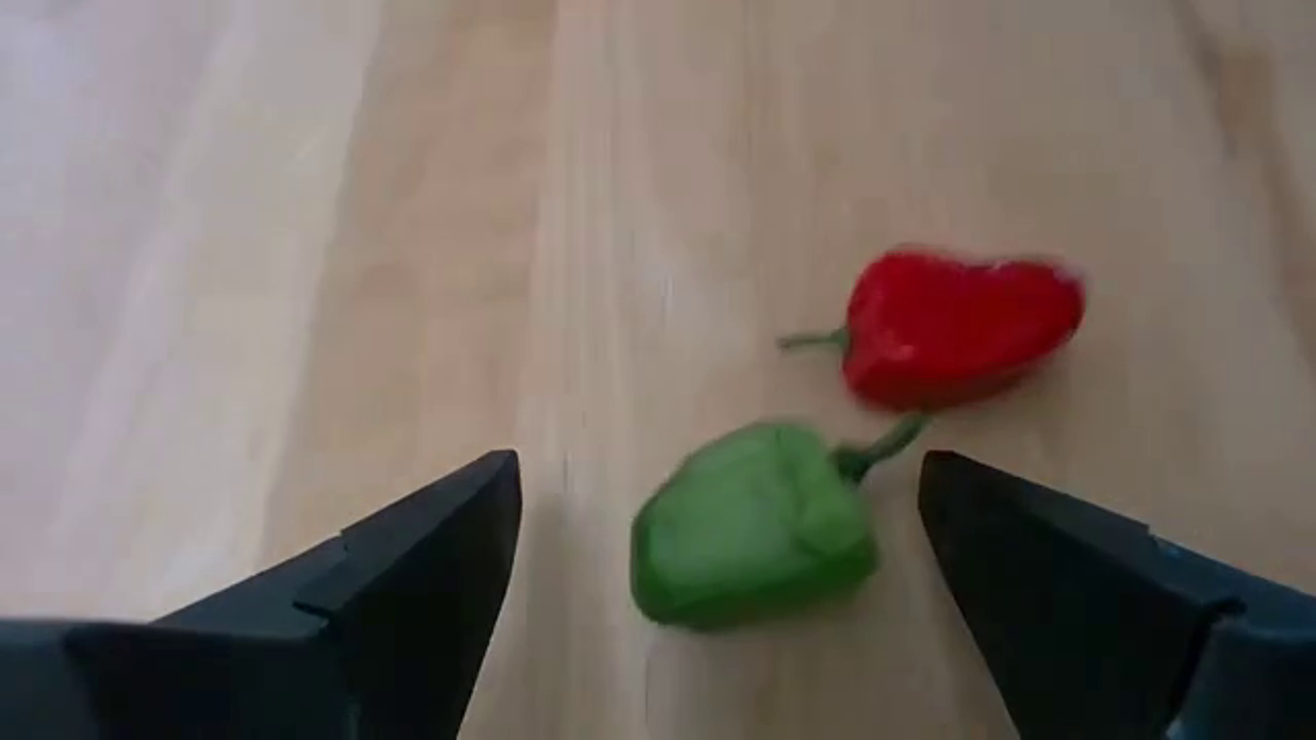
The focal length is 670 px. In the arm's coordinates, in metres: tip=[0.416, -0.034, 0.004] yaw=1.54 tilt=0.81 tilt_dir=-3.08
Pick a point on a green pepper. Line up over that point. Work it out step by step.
Green pepper: pixel (751, 523)
Spot straight below the gripper: (724, 493)
Offset right in the image ~ 0.004 m
Offset up in the image ~ -0.008 m
Image right, in the arm's axes = (cos(yaw), sin(yaw)) = (cos(1.54), sin(1.54)) = (0.031, 1.000)
Image up, in the arm's axes = (-sin(yaw), cos(yaw)) = (-1.000, 0.031)
Move = offset right * image right + offset up * image up = 0.004 * (0.031, 1.000) + (-0.008) * (-1.000, 0.031) = (0.008, 0.004) m
Target = tip + move = (0.416, -0.034) + (0.008, 0.004) = (0.424, -0.030) m
Distance to move = sqrt(0.008**2 + 0.004**2) = 0.009 m
Lined up before the move (within 0.02 m)? 0.009 < 0.02, so yes
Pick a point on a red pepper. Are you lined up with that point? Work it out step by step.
Red pepper: pixel (957, 325)
Spot straight below the gripper: (724, 493)
Offset right in the image ~ 0.037 m
Offset up in the image ~ 0.022 m
Image right, in the arm's axes = (cos(yaw), sin(yaw)) = (cos(1.54), sin(1.54)) = (0.031, 1.000)
Image up, in the arm's axes = (-sin(yaw), cos(yaw)) = (-1.000, 0.031)
Move = offset right * image right + offset up * image up = 0.037 * (0.031, 1.000) + 0.022 * (-1.000, 0.031) = (-0.021, 0.038) m
Target = tip + move = (0.416, -0.034) + (-0.021, 0.038) = (0.395, 0.004) m
Distance to move = sqrt((-0.021)**2 + 0.038**2) = 0.043 m
Lined up (within 0.02 m)? 0.043 >= 0.02, so no
